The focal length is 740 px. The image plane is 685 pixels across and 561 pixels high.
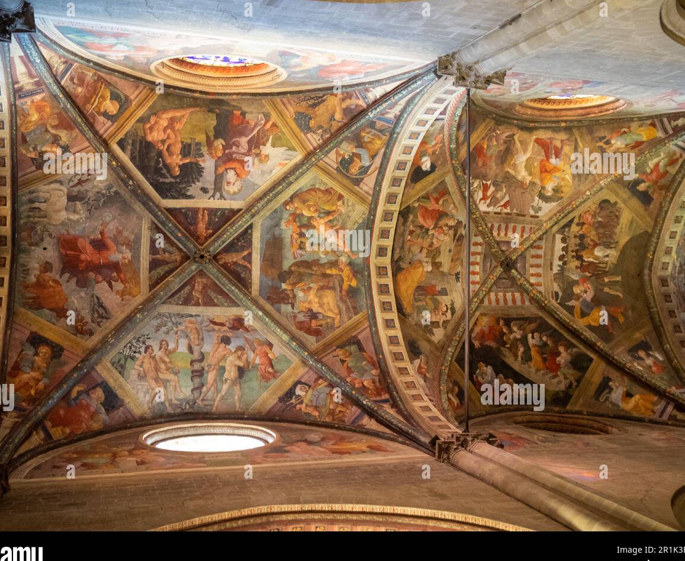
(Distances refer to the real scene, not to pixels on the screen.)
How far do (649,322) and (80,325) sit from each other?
10.5m

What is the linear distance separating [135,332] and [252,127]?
12.4ft

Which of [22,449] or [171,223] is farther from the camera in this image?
[171,223]

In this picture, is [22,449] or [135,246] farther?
[135,246]

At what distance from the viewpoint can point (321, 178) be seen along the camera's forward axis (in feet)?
39.9

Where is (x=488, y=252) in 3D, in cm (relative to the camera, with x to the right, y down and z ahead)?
(268, -51, 1358)

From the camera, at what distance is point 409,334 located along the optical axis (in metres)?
13.0

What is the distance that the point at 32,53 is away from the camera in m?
9.06

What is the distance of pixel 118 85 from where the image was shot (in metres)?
10.5

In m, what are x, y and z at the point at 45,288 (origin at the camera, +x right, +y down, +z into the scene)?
(-4.65, 0.12, 11.52)

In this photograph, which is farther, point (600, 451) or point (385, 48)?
point (600, 451)

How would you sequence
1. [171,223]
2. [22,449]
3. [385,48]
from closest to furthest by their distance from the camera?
[385,48]
[22,449]
[171,223]

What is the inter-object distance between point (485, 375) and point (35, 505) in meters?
8.01

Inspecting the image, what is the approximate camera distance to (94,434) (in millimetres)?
11219

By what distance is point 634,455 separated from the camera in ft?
35.2

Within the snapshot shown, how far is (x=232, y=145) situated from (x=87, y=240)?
276cm

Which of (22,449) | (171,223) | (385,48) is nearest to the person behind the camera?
(385,48)

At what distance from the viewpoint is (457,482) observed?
9.43 metres

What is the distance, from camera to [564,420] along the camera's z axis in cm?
1365

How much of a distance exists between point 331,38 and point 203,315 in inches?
223

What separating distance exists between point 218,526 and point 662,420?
8.78m

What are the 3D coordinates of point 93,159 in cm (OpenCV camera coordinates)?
(-375, -183, 1107)

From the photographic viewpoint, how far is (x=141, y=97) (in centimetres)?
1084
